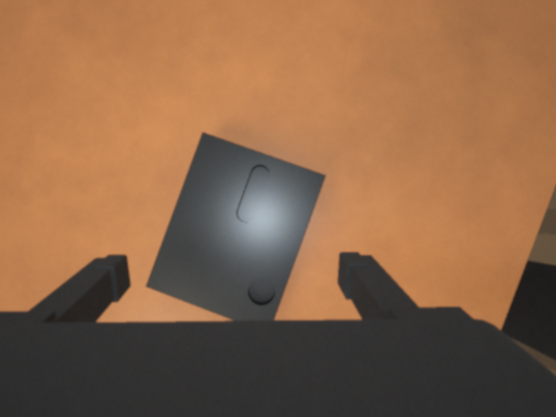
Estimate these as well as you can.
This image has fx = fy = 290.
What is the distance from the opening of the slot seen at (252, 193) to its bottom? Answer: Around 0.9 centimetres.
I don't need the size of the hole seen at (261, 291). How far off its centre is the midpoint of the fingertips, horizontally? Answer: Around 3.0 centimetres.
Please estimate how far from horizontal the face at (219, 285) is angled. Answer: Around 0°.
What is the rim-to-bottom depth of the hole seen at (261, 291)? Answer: Around 0.8 centimetres.
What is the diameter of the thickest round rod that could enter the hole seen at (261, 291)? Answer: Around 1.9 centimetres.
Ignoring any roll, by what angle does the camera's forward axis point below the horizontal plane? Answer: Around 88°.
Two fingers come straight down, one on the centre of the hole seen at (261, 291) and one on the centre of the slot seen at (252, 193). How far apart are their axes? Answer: Around 7.0 centimetres.
